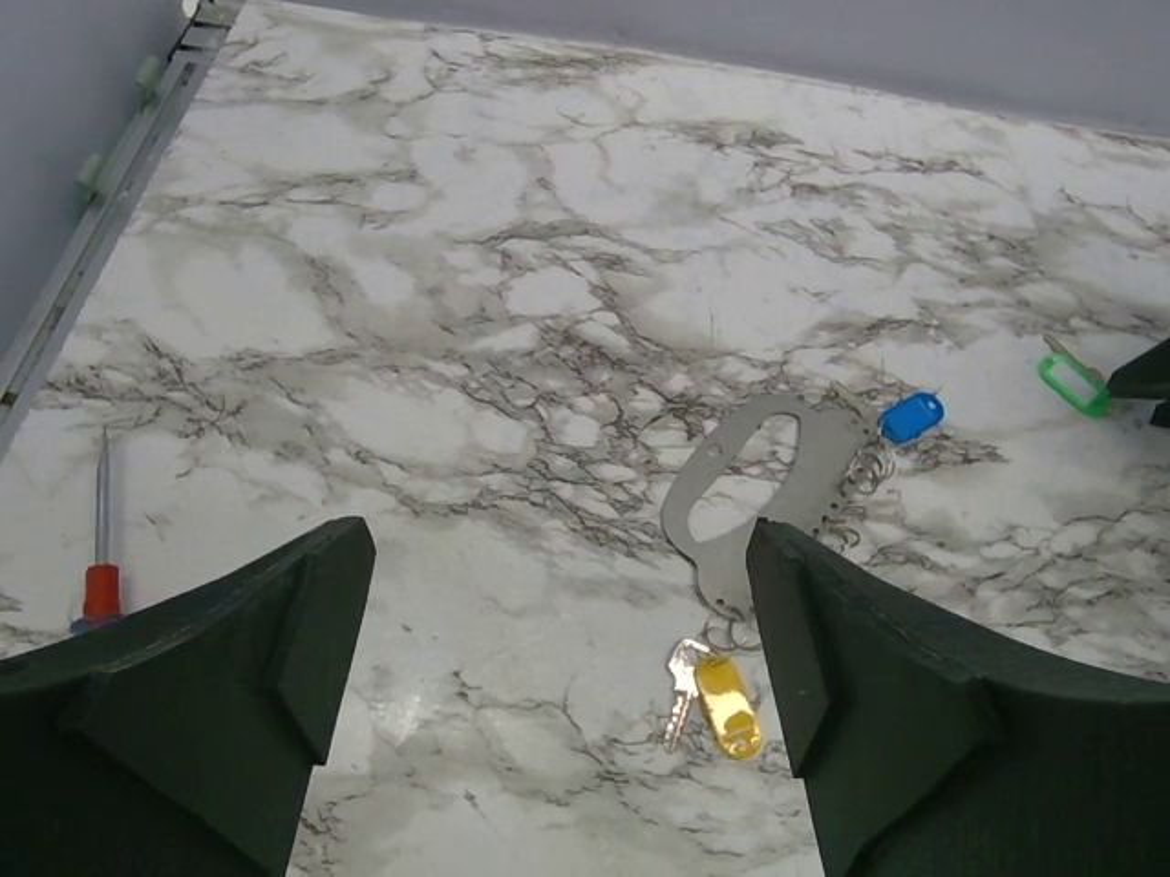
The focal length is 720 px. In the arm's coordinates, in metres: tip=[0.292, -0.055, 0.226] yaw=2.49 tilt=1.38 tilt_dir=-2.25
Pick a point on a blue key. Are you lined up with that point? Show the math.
Blue key: pixel (911, 417)
Spot straight below the gripper: (523, 708)
Error right in the image ≈ 0.224 m
Error up in the image ≈ 0.167 m
Image right, in the arm's axes = (cos(yaw), sin(yaw)) = (cos(2.49), sin(2.49)) = (-0.795, 0.606)
Image up, in the arm's axes = (-sin(yaw), cos(yaw)) = (-0.606, -0.795)
Move = error right × image right + error up × image up = 0.224 × (-0.795, 0.606) + 0.167 × (-0.606, -0.795) = (-0.279, 0.003) m
Target = tip + move = (0.292, -0.055) + (-0.279, 0.003) = (0.013, -0.052) m
Length of the move = √((-0.279)² + 0.003²) = 0.279 m
Lined up (within 0.02 m)? 0.279 ≥ 0.02, so no
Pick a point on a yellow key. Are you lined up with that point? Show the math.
Yellow key: pixel (723, 695)
Spot straight below the gripper: (523, 708)
Error right in the image ≈ 0.095 m
Error up in the image ≈ 0.007 m
Image right, in the arm's axes = (cos(yaw), sin(yaw)) = (cos(2.49), sin(2.49)) = (-0.795, 0.606)
Image up, in the arm's axes = (-sin(yaw), cos(yaw)) = (-0.606, -0.795)
Move = error right × image right + error up × image up = 0.095 × (-0.795, 0.606) + 0.007 × (-0.606, -0.795) = (-0.080, 0.052) m
Target = tip + move = (0.292, -0.055) + (-0.080, 0.052) = (0.212, -0.003) m
Length of the move = √((-0.080)² + 0.052²) = 0.095 m
Lined up (within 0.02 m)? 0.095 ≥ 0.02, so no
